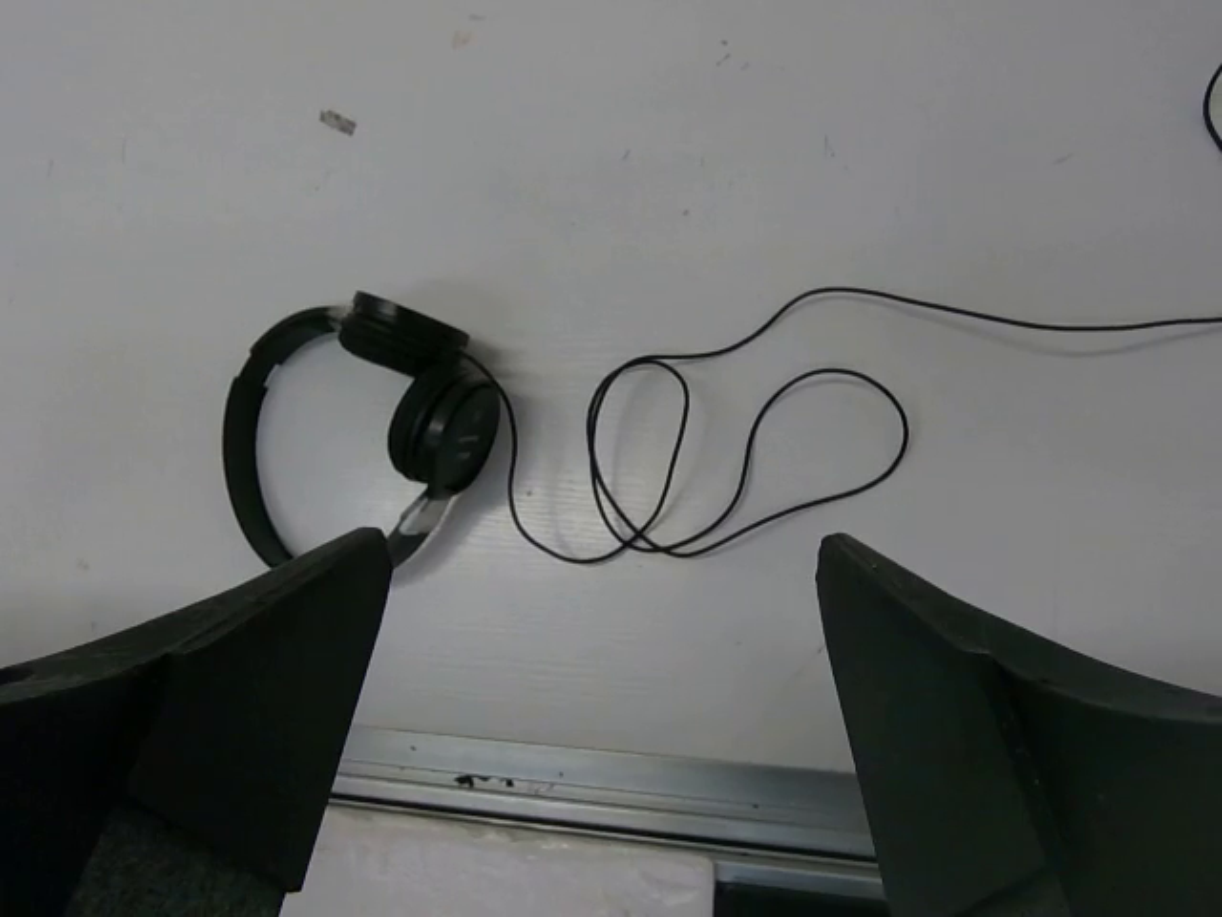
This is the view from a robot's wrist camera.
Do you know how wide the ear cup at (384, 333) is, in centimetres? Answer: approx. 3 centimetres
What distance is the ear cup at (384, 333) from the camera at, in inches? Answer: approx. 15 inches
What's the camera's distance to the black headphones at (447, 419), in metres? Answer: approx. 0.37 metres
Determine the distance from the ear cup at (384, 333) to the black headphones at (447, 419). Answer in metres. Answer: approx. 0.06 metres
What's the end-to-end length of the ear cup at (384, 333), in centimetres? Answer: approx. 6 centimetres
